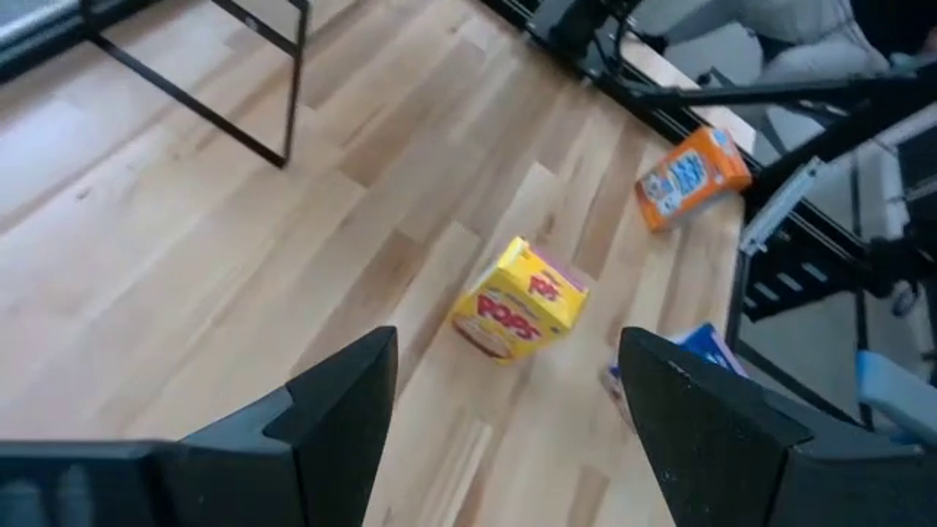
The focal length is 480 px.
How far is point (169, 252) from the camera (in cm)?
37.9
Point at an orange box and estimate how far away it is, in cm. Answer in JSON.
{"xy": [690, 173], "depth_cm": 55.7}
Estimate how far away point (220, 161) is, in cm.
42.6
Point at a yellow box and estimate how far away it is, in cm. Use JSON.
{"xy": [521, 299], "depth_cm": 35.9}
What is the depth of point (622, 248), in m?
0.584
